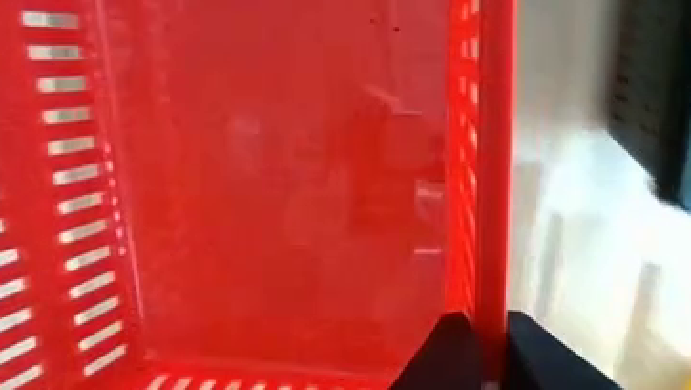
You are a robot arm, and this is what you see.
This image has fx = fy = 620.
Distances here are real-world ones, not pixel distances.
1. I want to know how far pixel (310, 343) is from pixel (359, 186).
Roughly 5.7 cm.
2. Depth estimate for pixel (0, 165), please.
Roughly 17.2 cm.
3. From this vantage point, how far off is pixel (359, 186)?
Roughly 19.9 cm.
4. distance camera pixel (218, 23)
Roughly 19.7 cm.
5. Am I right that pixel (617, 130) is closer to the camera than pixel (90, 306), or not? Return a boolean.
False
